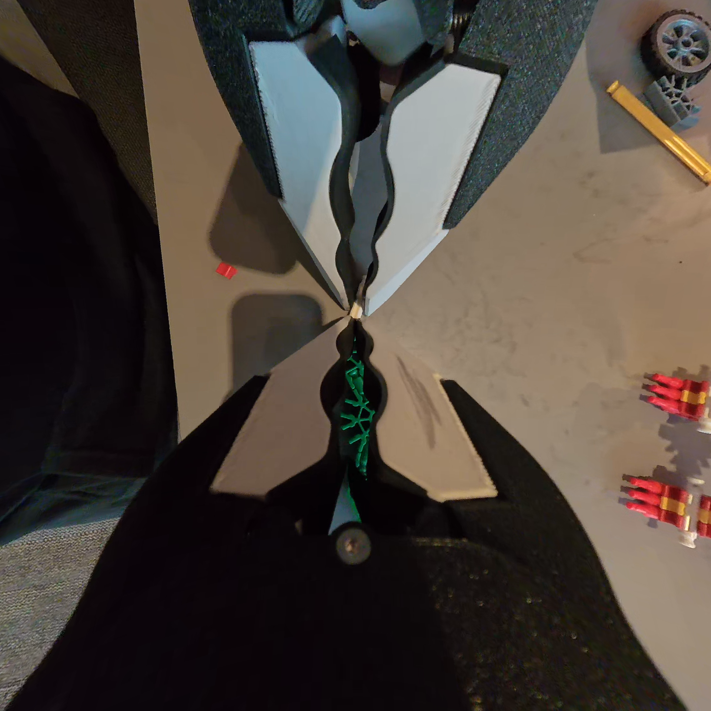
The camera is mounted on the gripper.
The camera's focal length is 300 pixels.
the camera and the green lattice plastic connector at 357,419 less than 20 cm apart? Yes.
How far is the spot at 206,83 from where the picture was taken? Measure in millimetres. 168 mm.
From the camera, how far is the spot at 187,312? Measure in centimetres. 15.7 cm.
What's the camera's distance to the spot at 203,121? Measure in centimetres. 16.6 cm.
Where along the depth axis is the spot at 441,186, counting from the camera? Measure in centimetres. 9.3 cm.
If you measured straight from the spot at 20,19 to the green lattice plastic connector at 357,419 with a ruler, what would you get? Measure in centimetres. 39.6 cm.
